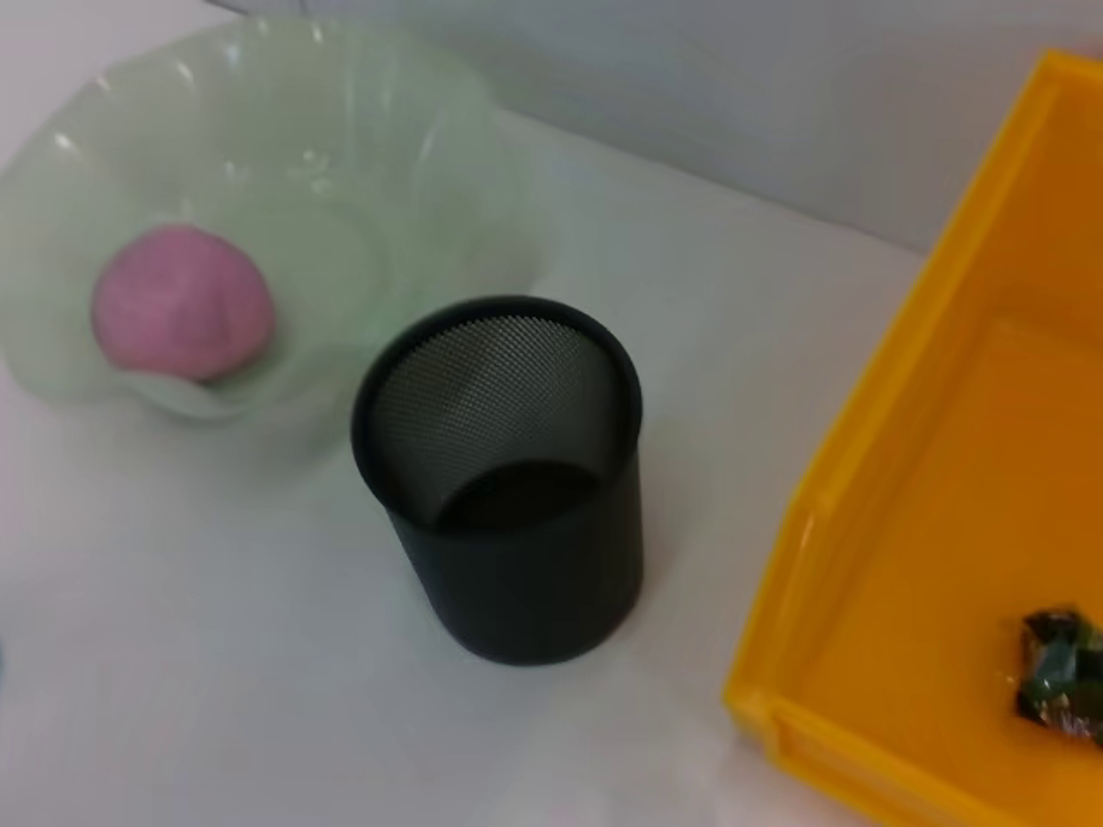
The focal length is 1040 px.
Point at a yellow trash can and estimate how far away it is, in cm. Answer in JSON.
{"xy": [897, 571], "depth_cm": 35.8}
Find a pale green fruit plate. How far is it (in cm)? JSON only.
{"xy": [398, 155], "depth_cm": 47.4}
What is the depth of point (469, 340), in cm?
31.9
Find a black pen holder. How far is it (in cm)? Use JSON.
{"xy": [509, 485], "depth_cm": 38.7}
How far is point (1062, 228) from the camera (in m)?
0.362
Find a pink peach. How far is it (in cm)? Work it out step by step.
Pixel: (181, 302)
Opposite edges: (101, 347), (257, 269)
Span in the image = sqrt((257 - 101)^2 + (347 - 269)^2) = 174 px
Physical span: about 6.4 cm
Depth = focal length * physical span / span in the image = 1040 * 6.4 / 174 = 38.3 cm
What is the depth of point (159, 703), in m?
0.361
